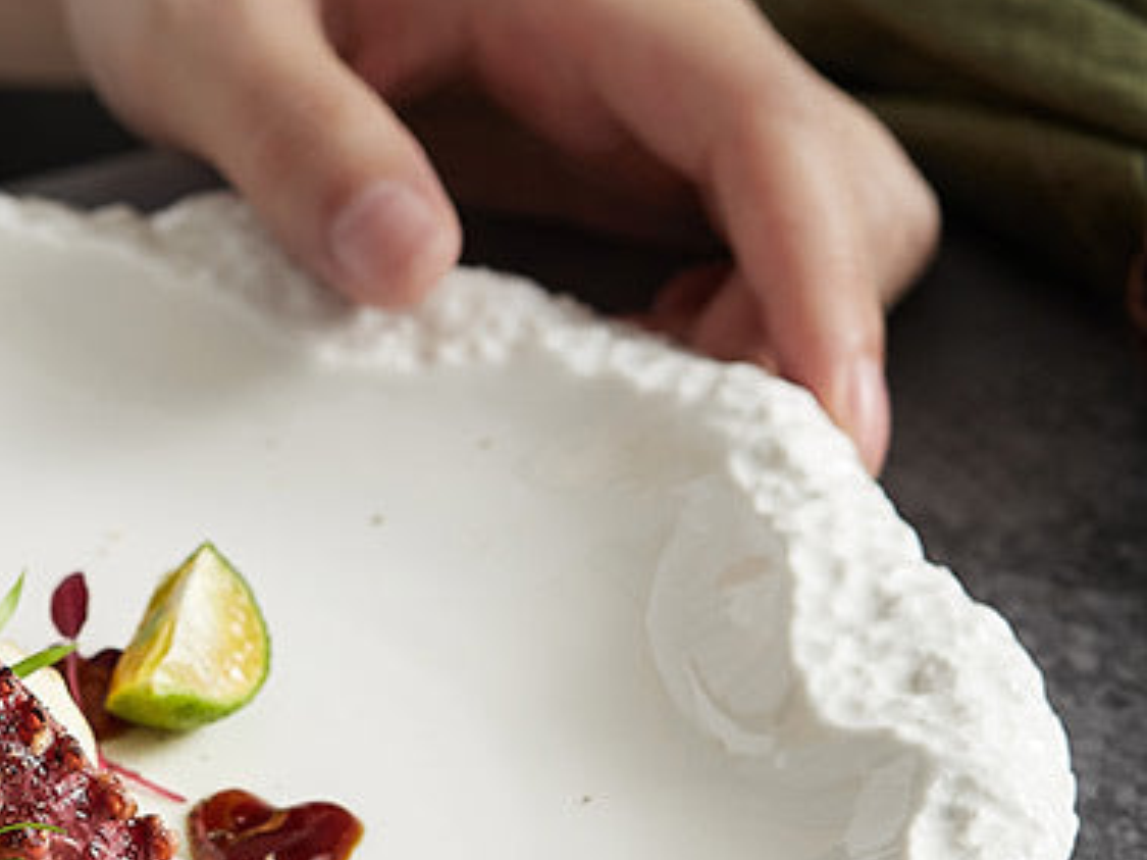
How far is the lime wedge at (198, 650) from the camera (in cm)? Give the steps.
Edges: (216, 546), (123, 724)
Physical size ≈ 2.4 cm
Size in pixels = √((216 - 123)² + (724 - 546)²) = 201 px
Focal length ≈ 5320 px
Depth = focal length × physical size / size in pixels = 5320 × 2.4 / 201 = 63.5 cm
